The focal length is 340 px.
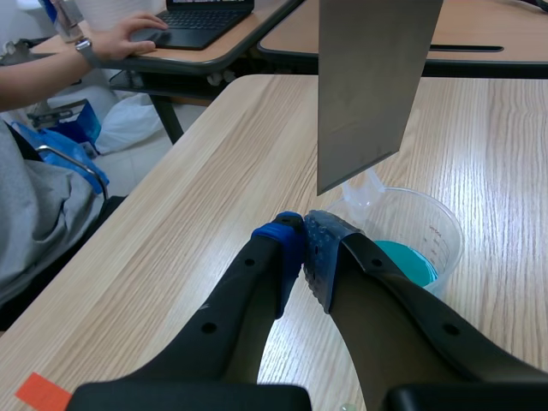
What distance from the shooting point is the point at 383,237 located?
27.1 centimetres

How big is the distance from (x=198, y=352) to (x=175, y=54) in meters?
0.801

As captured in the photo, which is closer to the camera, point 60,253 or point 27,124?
point 60,253

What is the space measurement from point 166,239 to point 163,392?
1.114ft

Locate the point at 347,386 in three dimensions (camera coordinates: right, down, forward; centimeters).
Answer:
(5.0, 12.4, 23.7)

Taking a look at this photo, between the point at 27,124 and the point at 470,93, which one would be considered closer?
the point at 470,93

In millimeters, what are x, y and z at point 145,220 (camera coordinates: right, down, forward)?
(-154, 9, 394)

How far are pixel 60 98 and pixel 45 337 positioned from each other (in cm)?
210.1

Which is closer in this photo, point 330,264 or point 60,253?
point 330,264

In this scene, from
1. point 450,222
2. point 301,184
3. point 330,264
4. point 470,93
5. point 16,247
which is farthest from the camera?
point 16,247

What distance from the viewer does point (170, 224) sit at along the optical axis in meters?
0.381

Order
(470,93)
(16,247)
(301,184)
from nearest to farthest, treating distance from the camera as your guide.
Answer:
(301,184) → (470,93) → (16,247)

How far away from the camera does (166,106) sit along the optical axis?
1.354m

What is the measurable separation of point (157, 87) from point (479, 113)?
0.883m

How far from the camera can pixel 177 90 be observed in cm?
96.1

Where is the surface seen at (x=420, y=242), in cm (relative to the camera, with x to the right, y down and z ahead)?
(10.7, 2.3, 24.9)

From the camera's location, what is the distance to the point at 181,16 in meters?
0.883

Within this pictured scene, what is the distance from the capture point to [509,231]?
0.295m

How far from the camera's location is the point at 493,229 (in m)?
0.299

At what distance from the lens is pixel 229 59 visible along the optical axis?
0.704 meters

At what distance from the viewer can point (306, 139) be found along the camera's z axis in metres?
0.442

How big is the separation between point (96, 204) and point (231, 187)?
43.5cm

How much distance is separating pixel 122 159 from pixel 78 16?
40.37 inches
